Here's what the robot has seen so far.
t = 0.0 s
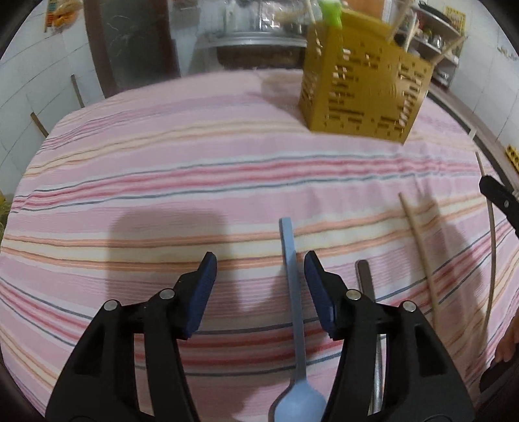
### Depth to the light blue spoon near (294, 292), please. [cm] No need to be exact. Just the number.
12

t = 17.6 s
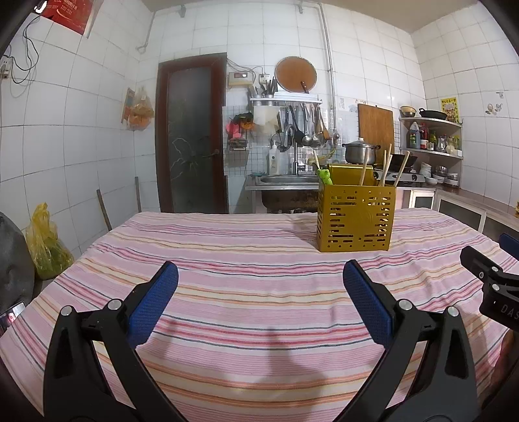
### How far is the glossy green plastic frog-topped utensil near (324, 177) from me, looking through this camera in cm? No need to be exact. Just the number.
34

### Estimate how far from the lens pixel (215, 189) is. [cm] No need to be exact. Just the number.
170

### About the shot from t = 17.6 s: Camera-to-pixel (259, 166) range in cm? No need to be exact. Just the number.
165

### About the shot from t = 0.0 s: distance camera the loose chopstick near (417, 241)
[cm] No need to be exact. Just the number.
14

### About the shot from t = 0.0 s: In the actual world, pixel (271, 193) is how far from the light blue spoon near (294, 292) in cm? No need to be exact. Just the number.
8

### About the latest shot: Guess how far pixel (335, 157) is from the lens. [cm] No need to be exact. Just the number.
163

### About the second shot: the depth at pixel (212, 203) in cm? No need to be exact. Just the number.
174

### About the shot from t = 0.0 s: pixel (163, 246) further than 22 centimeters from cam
Nope.

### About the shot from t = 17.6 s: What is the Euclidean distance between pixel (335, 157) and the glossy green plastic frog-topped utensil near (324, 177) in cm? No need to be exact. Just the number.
146

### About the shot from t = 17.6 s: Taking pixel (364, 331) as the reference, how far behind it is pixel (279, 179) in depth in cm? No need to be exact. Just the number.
127

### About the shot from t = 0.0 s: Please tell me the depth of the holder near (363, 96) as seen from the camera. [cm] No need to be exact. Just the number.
18

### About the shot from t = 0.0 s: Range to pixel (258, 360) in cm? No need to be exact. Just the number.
9

